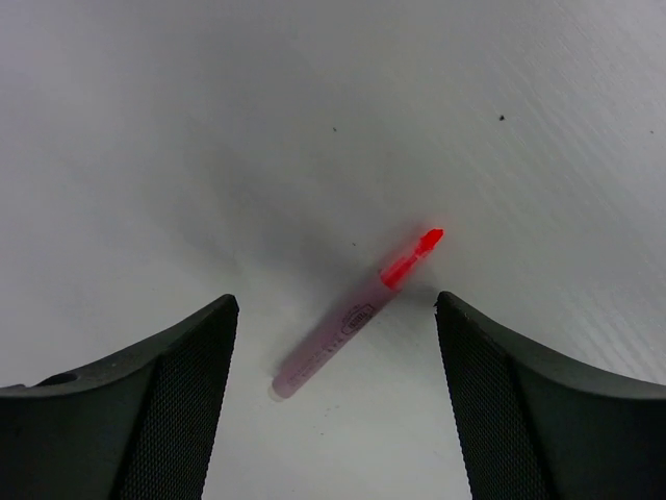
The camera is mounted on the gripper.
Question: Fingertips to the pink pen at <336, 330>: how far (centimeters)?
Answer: 2

